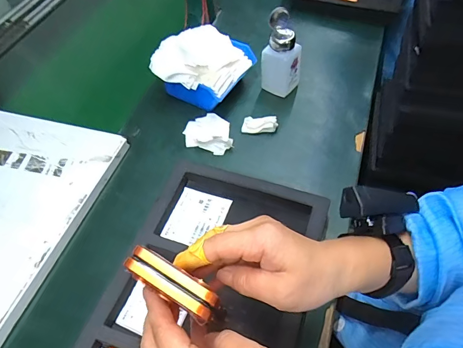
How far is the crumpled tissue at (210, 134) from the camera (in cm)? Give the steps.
Edge pixels: (182, 133), (229, 133)
Real size ≈ 7.6 cm
Size in pixels = 229 - 182 = 47 px
Focal length ≈ 350 px
Distance = focal length × real size / size in pixels = 350 × 7.6 / 47 = 56.6 cm
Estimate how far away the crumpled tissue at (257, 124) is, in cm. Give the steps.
Edge pixels: (242, 125), (278, 124)
Real size ≈ 5.9 cm
Size in pixels = √((278 - 242)² + (125 - 124)²) = 36 px
Distance = focal length × real size / size in pixels = 350 × 5.9 / 36 = 57.4 cm
